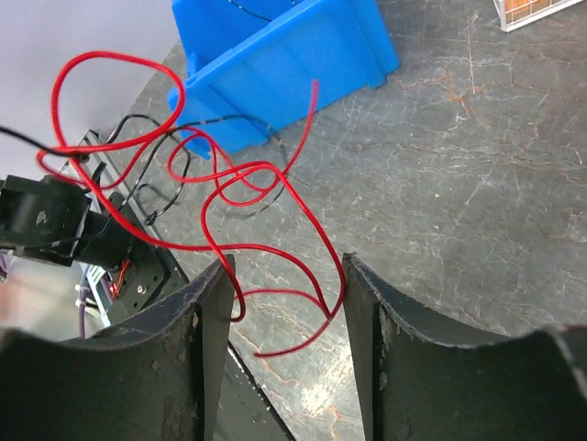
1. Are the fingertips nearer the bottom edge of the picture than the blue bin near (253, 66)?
yes
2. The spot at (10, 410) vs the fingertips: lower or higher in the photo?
lower
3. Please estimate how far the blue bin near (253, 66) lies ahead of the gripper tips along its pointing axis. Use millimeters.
about 218 mm
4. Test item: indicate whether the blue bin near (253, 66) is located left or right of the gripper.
left
